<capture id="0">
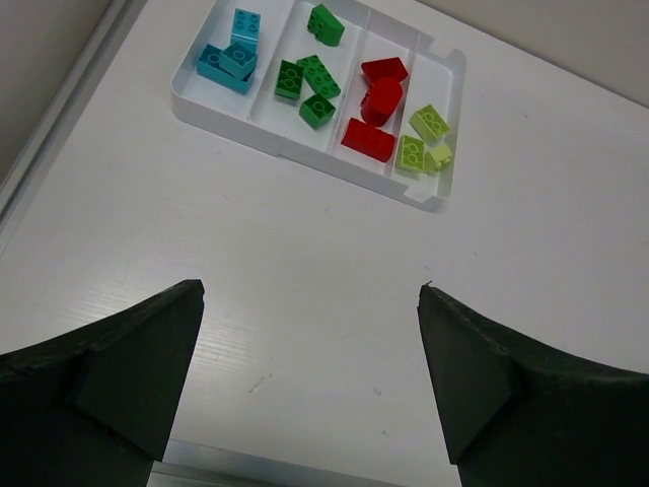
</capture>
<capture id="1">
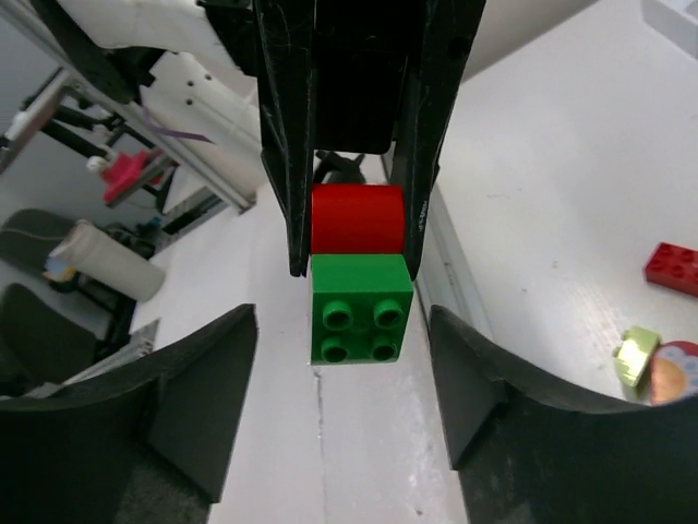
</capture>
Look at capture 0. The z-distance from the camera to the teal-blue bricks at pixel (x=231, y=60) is 0.45 m.
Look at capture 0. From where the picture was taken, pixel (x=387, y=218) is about 0.50 m away.
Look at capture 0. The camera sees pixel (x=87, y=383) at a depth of 0.08 m.
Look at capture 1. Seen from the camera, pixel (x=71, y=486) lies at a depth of 0.06 m.
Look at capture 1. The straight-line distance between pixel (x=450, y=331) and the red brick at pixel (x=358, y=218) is 0.05 m.
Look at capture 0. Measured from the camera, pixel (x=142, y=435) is 0.10 m away.
